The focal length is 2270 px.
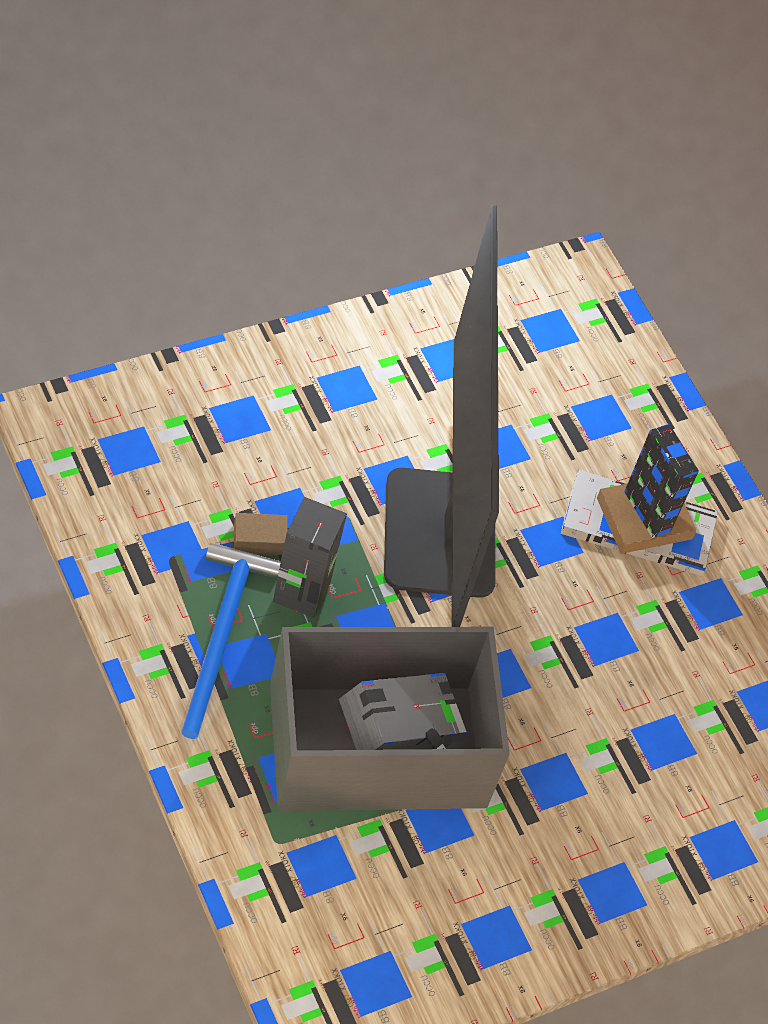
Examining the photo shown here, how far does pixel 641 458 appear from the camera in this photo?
342.7 cm

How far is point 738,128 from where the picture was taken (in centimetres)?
529.8

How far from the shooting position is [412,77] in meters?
5.237

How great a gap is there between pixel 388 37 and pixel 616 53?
1.791 ft

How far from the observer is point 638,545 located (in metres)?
3.476

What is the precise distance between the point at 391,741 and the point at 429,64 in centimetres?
254.9

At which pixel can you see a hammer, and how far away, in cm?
(223, 625), 330.9 cm

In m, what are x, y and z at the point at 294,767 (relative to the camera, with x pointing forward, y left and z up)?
(3.076, 0.121, -0.346)

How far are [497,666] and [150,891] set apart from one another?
3.769 ft

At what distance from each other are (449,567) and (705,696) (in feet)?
1.407

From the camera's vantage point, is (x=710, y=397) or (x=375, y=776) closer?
(x=375, y=776)

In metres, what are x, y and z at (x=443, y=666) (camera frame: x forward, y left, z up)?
(3.272, -0.086, -0.223)

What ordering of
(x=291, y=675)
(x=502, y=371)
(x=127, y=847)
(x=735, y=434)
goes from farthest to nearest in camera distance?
1. (x=735, y=434)
2. (x=127, y=847)
3. (x=502, y=371)
4. (x=291, y=675)

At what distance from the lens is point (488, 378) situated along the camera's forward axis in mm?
3106

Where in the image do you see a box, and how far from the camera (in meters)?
[260,533], 3.395 meters

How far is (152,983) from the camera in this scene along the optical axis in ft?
12.983

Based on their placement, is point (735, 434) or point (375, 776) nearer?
point (375, 776)

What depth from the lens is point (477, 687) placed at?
326.9cm

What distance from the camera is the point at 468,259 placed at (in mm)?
4961
